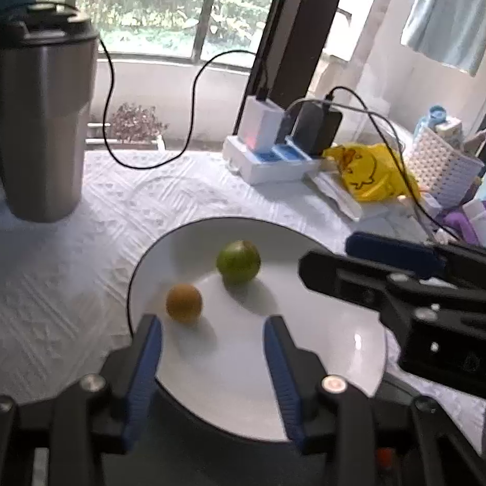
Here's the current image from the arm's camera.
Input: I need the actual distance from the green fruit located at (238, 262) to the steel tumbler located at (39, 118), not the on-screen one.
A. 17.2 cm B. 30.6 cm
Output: A
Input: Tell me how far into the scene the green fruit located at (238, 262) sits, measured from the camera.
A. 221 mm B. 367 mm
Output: A
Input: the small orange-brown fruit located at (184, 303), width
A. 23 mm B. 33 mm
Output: A
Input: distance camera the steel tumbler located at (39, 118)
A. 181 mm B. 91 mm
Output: A
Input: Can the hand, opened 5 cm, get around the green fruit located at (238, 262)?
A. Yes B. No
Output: A
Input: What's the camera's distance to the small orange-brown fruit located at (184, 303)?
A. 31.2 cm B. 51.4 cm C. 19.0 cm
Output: C
